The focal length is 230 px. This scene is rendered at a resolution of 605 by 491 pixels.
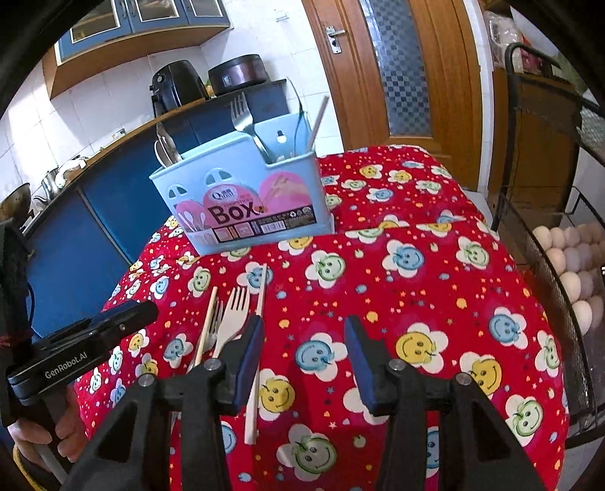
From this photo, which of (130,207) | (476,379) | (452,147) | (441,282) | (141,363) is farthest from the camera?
(452,147)

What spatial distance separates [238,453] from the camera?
0.12 metres

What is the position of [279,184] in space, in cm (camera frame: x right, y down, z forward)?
(-2.3, -7.6, 21.7)

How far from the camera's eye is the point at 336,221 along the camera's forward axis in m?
0.29

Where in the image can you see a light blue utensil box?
(246, 200)

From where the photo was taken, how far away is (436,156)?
1.09 metres

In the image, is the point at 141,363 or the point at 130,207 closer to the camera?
the point at 141,363

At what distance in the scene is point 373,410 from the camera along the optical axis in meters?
0.06

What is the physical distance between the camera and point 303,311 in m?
0.20

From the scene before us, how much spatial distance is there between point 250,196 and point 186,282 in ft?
0.44

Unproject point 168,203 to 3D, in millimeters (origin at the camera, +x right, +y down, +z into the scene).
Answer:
(-163, -72, 241)

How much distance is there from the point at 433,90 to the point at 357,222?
1190 millimetres

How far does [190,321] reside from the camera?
0.726 feet

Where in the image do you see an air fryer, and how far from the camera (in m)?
(172,89), 0.686 m

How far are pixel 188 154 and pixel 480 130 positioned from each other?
4.587 ft

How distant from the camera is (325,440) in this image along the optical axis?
0.378ft

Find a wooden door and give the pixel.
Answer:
(397, 68)

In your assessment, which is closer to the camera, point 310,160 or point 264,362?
point 264,362

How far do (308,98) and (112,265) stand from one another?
4.332 feet

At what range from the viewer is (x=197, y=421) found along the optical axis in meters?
0.05

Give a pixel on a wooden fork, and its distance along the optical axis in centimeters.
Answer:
(233, 314), 21.1 centimeters
